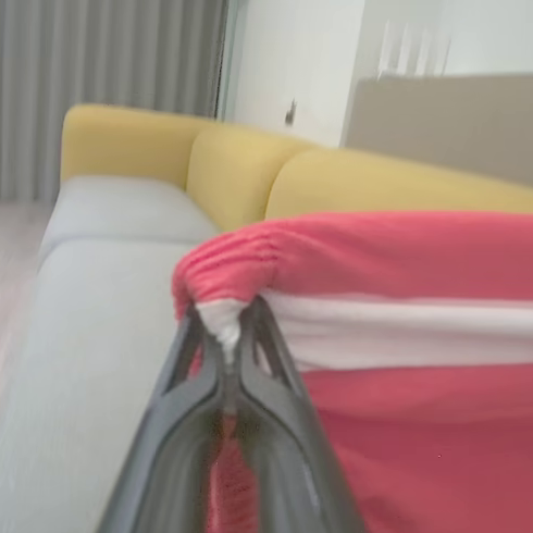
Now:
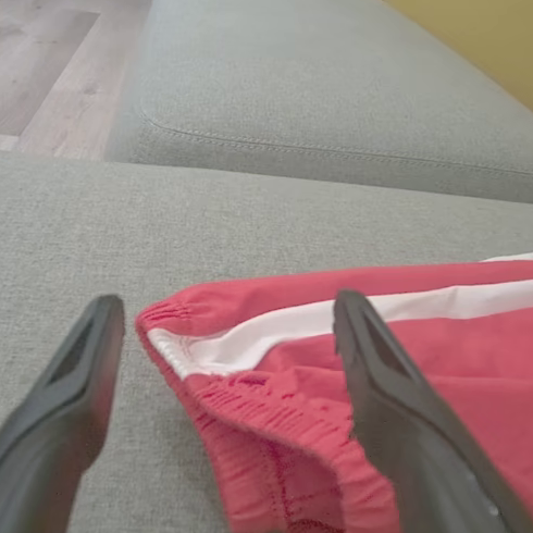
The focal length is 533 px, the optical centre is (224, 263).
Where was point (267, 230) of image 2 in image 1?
out of view
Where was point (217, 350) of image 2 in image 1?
out of view
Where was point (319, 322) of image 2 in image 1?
out of view
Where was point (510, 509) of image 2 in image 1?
on the gripper
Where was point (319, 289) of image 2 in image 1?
out of view
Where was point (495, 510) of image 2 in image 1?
on the gripper
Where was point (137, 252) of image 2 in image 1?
out of view
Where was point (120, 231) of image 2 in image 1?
out of view
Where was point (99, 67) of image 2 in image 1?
out of view
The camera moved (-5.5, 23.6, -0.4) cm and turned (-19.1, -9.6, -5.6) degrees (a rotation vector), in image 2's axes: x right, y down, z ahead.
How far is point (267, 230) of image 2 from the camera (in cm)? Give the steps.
Same point in image 1: out of view, so can't triangulate
Estimated depth ≈ 32.3 cm
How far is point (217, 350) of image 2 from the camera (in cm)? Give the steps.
Same point in image 1: out of view, so can't triangulate
Estimated depth ≈ 18.8 cm
